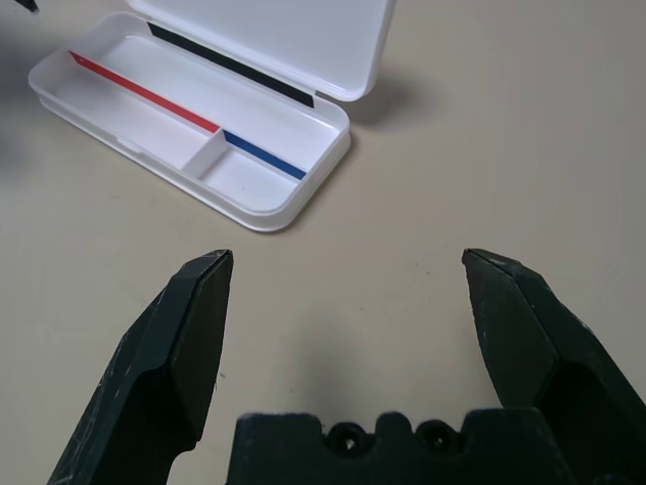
If you measured from the camera, how much farther would the spot at (350, 151) be than the spot at (199, 342)?
[A] 14.0 cm [B] 6.8 cm
-> [A]
How much distance separates the camera from the spot at (591, 85)?
[A] 47.0 cm [B] 24.9 cm
-> [B]
Find the difference in distance from the camera, the spot at (145, 44) versus the case @ (199, 149).
[A] 6.3 cm [B] 13.4 cm [C] 3.0 cm [D] 28.5 cm
-> [A]
Tell me which of the spot at (642, 300) and the spot at (318, 91) is more distant from the lens.
[A] the spot at (318, 91) [B] the spot at (642, 300)
-> [A]
